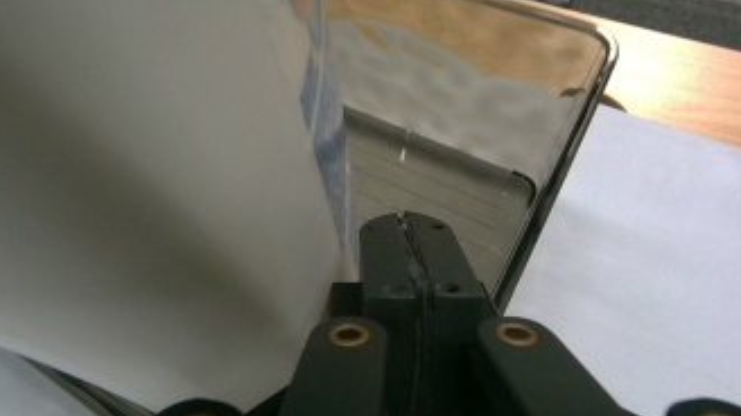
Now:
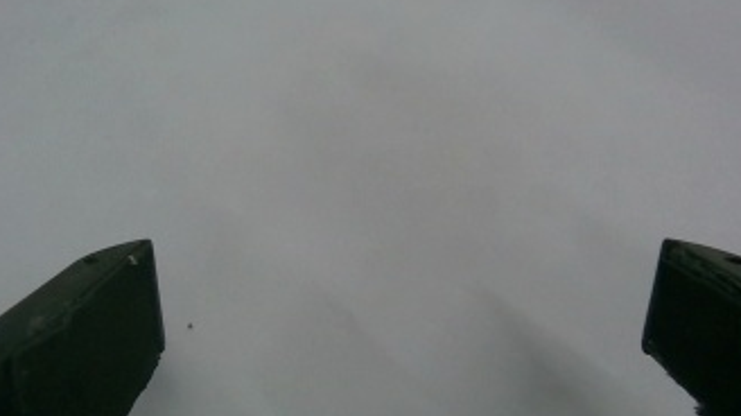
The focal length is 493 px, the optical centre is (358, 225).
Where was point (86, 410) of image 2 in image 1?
on the gripper
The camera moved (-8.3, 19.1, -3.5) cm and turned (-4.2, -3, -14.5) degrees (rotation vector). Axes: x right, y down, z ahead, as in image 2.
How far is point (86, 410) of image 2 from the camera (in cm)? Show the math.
Same point in image 1: it moves with the camera, so can't triangulate
Depth ~ 6.8 cm
